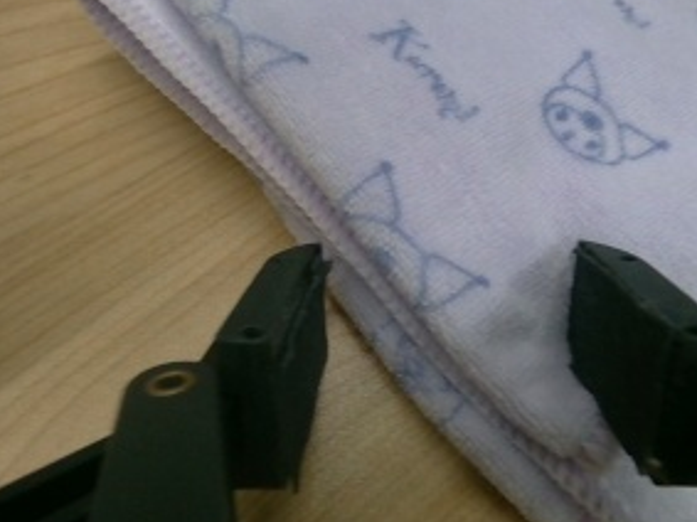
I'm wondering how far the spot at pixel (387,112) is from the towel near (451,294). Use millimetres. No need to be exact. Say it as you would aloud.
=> Thirty-eight millimetres
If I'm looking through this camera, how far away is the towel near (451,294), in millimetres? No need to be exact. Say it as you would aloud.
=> Ninety-two millimetres
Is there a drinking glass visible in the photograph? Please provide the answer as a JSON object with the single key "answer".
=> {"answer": "no"}
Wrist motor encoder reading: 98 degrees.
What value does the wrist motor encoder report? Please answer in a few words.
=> 98 degrees
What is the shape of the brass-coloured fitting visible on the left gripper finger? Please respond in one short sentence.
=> The fitting is round and ring-shaped.
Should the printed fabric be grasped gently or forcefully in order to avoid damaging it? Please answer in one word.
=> Gently
